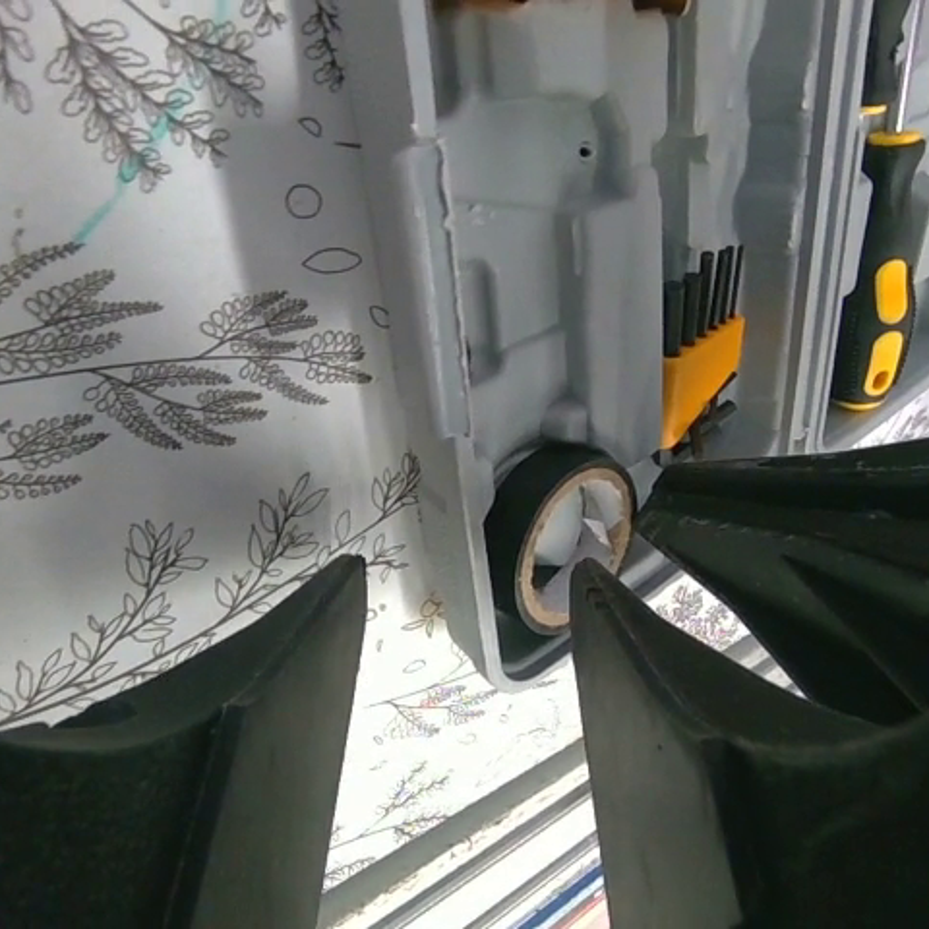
fingertips to the screwdriver located at x=879, y=308: 16.1 cm
remaining stroke from the jaw tips to the tool case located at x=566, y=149: 5.8 cm
the tool case lateral side relative to the gripper: right
